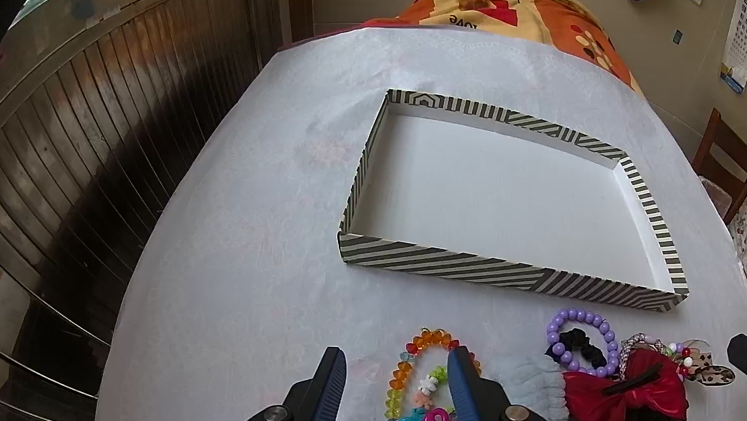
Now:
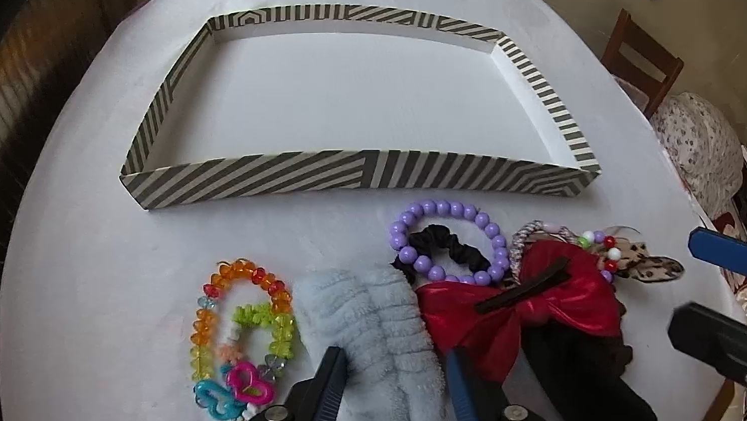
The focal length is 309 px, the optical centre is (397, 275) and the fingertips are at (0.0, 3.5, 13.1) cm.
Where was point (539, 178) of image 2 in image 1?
[645, 298]
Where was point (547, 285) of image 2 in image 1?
[645, 381]
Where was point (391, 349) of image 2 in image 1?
[551, 416]
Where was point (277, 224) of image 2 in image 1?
[467, 307]
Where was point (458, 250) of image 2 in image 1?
[589, 349]
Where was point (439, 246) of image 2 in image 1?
[577, 344]
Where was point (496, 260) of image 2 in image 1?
[610, 359]
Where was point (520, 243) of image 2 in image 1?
[628, 349]
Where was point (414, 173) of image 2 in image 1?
[569, 287]
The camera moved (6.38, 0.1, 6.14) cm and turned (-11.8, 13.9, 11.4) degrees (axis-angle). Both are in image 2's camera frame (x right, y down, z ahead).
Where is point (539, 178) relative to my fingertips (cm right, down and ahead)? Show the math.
In image 1: (645, 298)
Lens distortion: too large to triangulate
Estimated depth ≈ 19.3 cm
Right of the camera ≈ 9.9 cm
Down from the camera ≈ -6.8 cm
Offset = (right, down, depth) - fingertips = (9.9, -6.8, 19.3) - (0.0, 3.5, 13.1) = (9.9, -10.3, 6.2) cm
Between the fingers? no
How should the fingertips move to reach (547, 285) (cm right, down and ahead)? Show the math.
In image 1: (645, 381)
Lens distortion: too large to triangulate
Estimated depth ≈ 13.6 cm
Right of the camera ≈ 7.2 cm
Down from the camera ≈ 0.5 cm
Offset = (right, down, depth) - fingertips = (7.2, 0.5, 13.6) - (0.0, 3.5, 13.1) = (7.2, -3.0, 0.5) cm
Between the fingers? no
